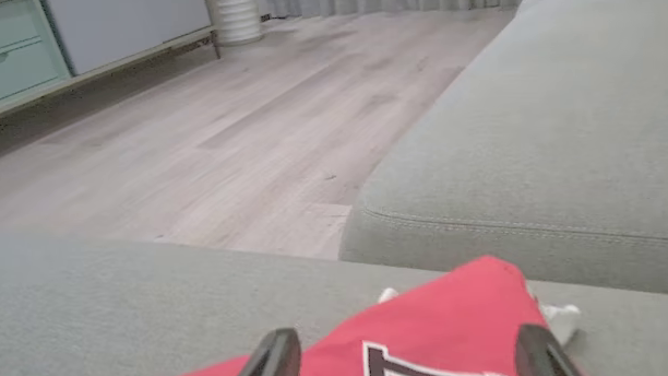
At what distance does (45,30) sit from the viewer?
7.361 feet

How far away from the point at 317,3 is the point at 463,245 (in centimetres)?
367.2

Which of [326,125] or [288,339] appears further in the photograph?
[326,125]

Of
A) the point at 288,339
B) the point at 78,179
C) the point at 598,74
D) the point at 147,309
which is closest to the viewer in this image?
the point at 288,339

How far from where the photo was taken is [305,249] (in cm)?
114.5

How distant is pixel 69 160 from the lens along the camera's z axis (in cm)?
195.1

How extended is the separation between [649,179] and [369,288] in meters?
0.285

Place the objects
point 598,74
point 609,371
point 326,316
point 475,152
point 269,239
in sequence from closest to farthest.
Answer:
point 609,371 → point 326,316 → point 475,152 → point 598,74 → point 269,239

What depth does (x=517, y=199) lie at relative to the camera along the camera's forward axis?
18.87 inches

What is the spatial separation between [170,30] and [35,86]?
0.780 m

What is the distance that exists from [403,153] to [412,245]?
141mm

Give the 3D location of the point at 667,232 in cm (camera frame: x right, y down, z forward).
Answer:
(26.9, 3.2, 40.8)

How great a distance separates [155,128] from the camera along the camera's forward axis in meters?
2.116

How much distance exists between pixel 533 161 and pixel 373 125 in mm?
1283

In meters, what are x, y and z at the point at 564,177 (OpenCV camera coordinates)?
(0.210, -0.011, 0.482)

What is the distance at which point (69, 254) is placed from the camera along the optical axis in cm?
46.3

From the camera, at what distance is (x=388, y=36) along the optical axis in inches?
118.27

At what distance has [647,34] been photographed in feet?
2.704

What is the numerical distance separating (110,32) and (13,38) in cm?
42.8

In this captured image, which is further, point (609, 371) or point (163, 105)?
point (163, 105)

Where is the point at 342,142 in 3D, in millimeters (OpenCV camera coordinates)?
(28, -132, 1696)

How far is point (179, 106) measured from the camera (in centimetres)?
235.7
